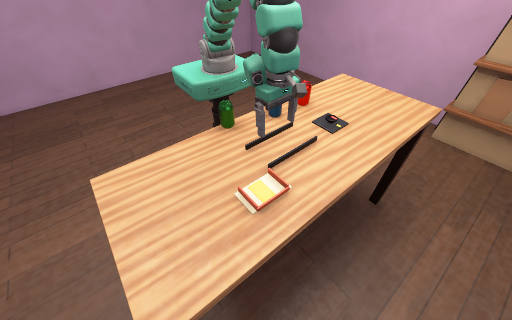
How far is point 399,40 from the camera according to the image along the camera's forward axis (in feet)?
7.47

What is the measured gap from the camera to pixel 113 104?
8.990 ft

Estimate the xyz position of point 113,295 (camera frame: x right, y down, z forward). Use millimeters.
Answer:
(-787, 748, 1193)

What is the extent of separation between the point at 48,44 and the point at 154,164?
293.3cm

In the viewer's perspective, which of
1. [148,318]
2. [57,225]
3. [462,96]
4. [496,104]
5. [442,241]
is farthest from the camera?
[462,96]

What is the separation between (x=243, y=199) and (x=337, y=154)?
0.42 meters

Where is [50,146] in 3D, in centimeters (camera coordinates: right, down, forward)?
(-203.7, -13.4, 214.1)

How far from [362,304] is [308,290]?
28.4cm

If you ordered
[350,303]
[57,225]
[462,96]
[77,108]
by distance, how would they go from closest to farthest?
1. [350,303]
2. [57,225]
3. [462,96]
4. [77,108]

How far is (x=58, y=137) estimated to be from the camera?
2.25 m

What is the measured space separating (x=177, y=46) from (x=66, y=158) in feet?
7.47

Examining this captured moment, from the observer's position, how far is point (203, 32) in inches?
137.43

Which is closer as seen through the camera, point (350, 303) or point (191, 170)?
point (191, 170)

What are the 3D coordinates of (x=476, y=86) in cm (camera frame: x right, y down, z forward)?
(181.6, -60.5, 177.9)

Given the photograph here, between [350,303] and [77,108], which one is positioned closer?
[350,303]

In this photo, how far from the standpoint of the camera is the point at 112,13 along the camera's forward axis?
2689mm

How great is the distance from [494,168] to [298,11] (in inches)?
97.83

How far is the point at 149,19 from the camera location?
295.6cm

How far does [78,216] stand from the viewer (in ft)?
5.11

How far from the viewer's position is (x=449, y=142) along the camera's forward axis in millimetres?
2095

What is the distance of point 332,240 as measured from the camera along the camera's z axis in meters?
1.41

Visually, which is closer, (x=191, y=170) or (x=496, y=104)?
(x=191, y=170)

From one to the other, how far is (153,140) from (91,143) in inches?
24.08
